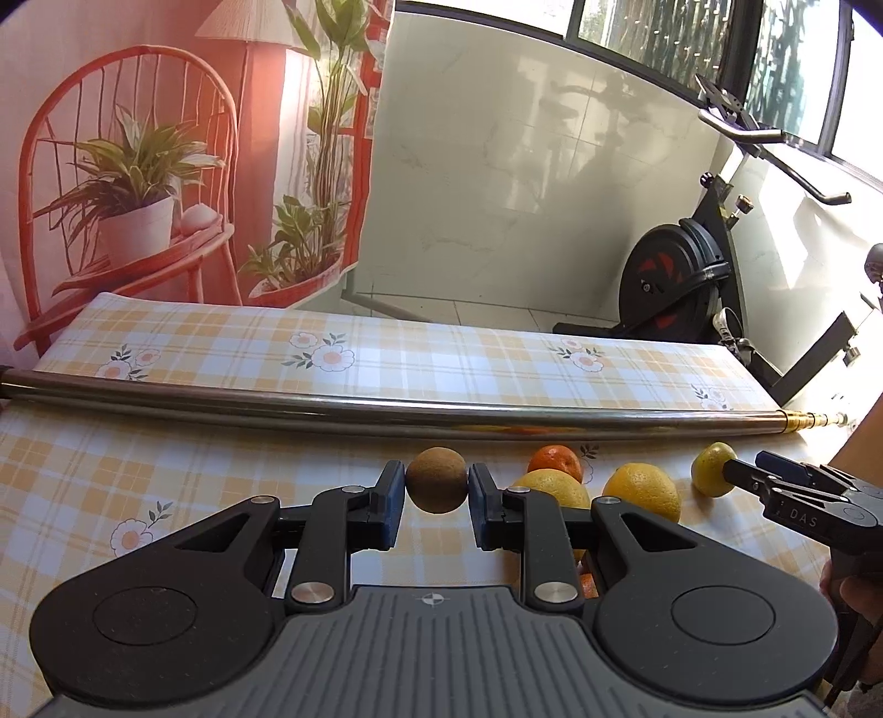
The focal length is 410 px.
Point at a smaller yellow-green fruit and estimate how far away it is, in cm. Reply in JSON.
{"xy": [712, 469], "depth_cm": 28.0}
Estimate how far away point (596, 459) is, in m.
0.318
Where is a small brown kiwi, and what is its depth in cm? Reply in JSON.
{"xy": [436, 479], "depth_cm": 14.1}
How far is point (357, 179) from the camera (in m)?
0.992
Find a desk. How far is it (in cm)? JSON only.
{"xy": [232, 458], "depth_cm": 25.8}
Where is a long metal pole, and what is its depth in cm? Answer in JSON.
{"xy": [386, 412], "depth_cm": 28.7}
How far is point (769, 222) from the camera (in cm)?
94.2
